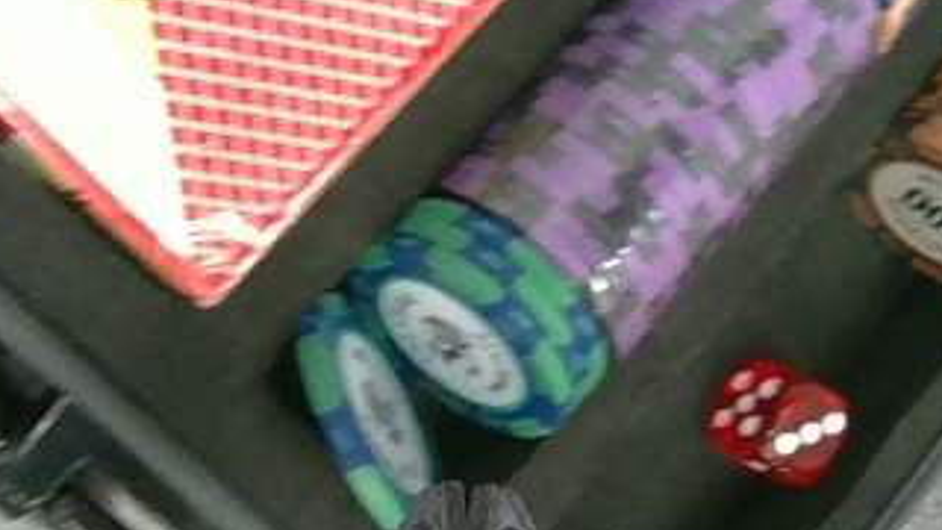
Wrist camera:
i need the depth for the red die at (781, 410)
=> About 8.8 inches
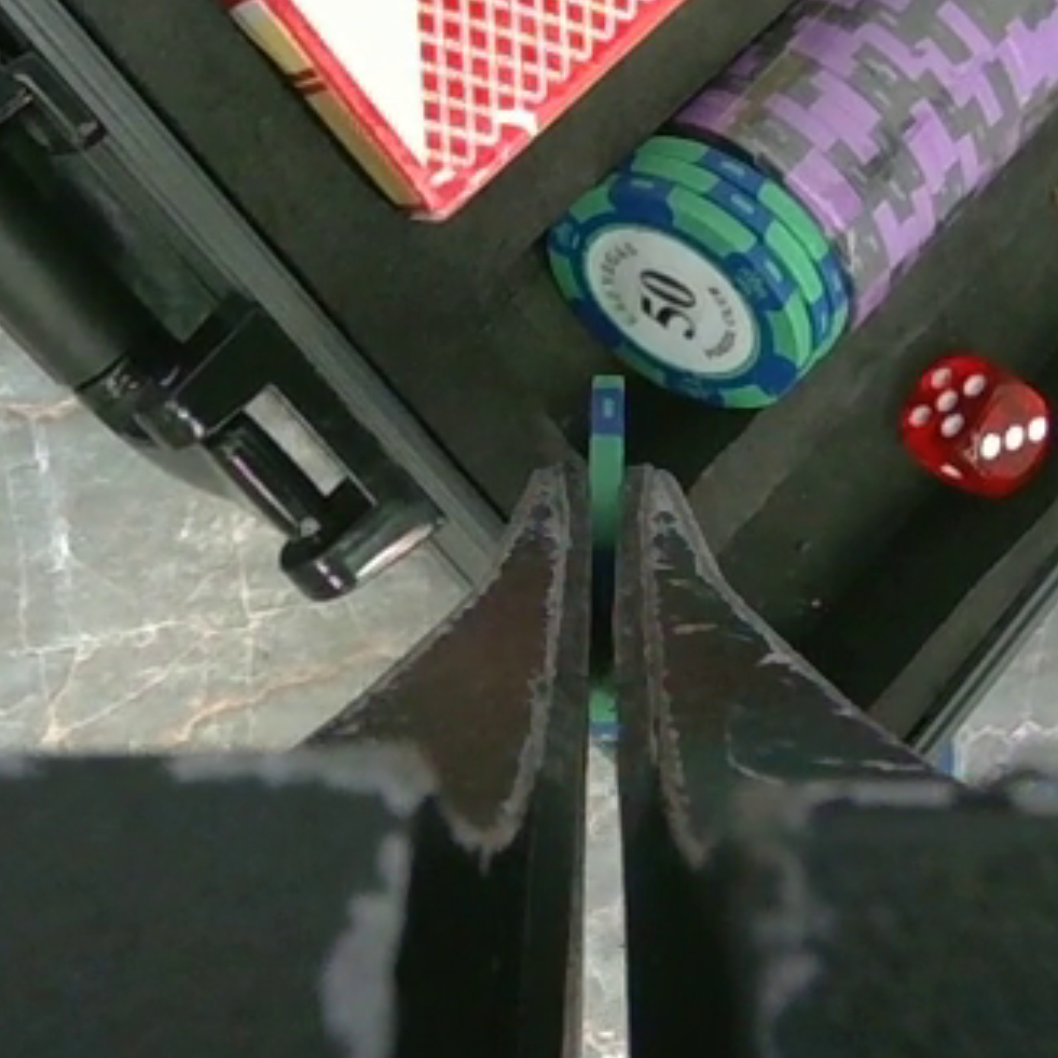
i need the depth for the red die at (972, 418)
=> About 8.9 inches
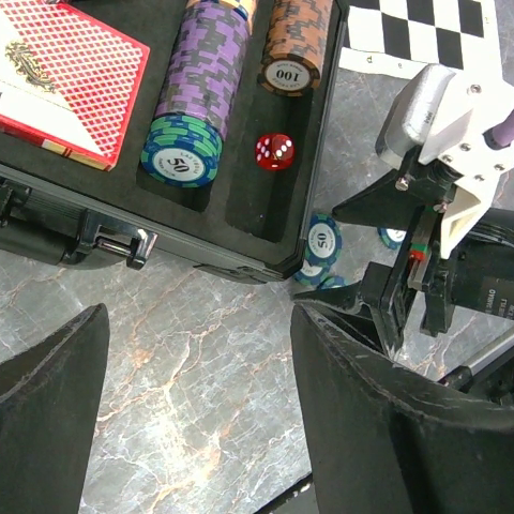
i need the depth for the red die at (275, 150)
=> About 10.8 inches
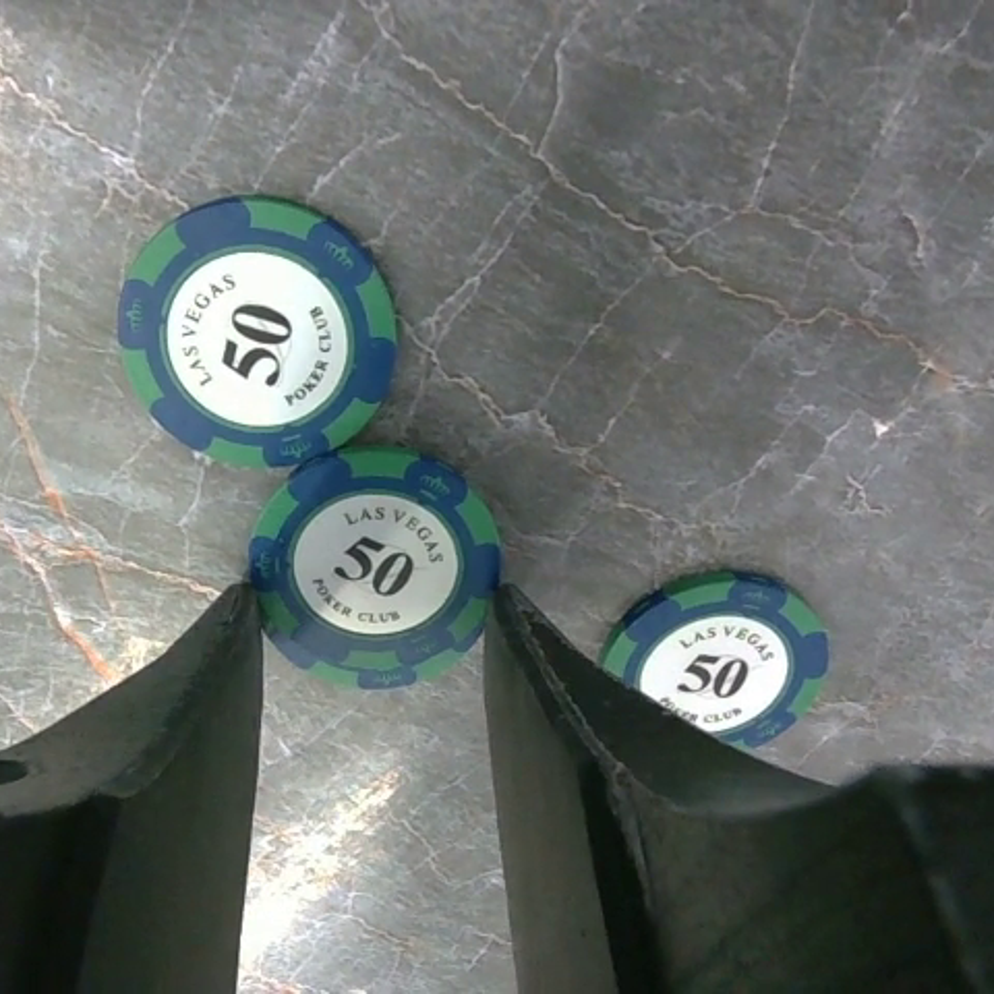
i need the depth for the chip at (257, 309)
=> About 5.0 inches
